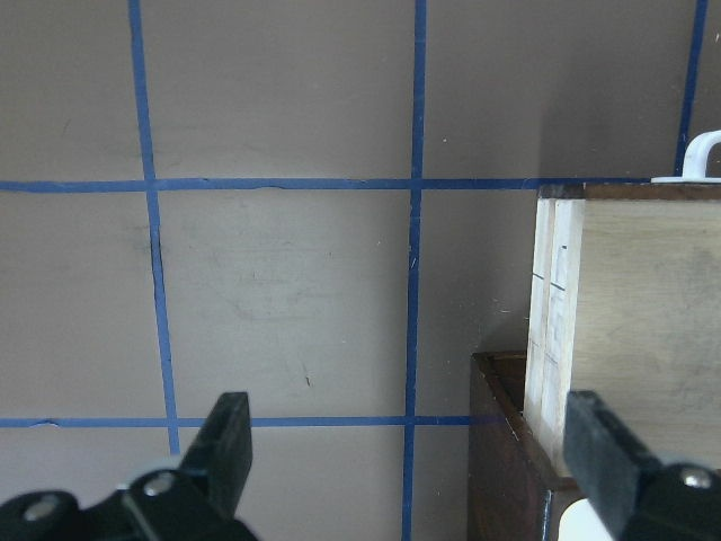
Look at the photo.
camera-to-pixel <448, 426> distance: 21.0 inches
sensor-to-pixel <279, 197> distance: 18.8 inches
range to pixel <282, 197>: 18.8 inches
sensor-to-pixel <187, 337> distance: 20.0 inches
